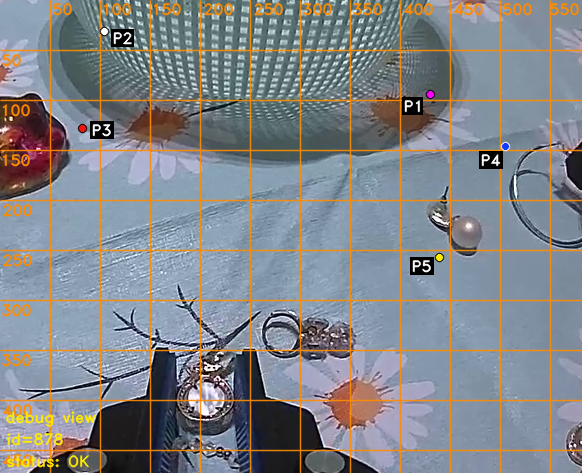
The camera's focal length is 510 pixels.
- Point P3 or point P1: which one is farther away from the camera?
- point P1
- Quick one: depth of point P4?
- ~214 mm
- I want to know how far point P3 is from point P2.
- ~41 mm
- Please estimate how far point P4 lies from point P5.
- ~80 mm
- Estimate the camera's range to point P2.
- ~179 mm
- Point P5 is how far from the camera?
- ~170 mm
